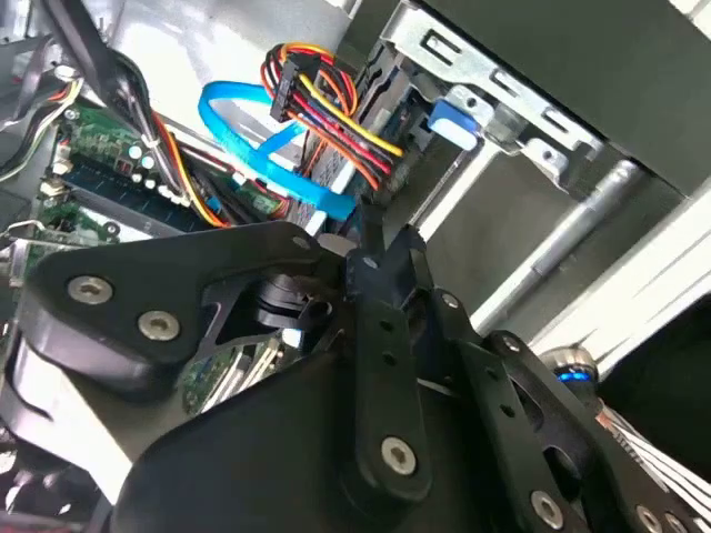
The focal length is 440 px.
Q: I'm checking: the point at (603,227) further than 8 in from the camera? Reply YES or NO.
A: NO.
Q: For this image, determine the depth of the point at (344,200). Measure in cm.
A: The depth is 16.8 cm.
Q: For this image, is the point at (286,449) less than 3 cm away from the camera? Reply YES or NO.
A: NO.
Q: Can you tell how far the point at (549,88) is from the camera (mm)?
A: Close to 129 mm.
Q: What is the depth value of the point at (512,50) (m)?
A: The camera is 0.123 m from the point at (512,50).
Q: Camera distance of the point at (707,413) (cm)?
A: Close to 58.9 cm.
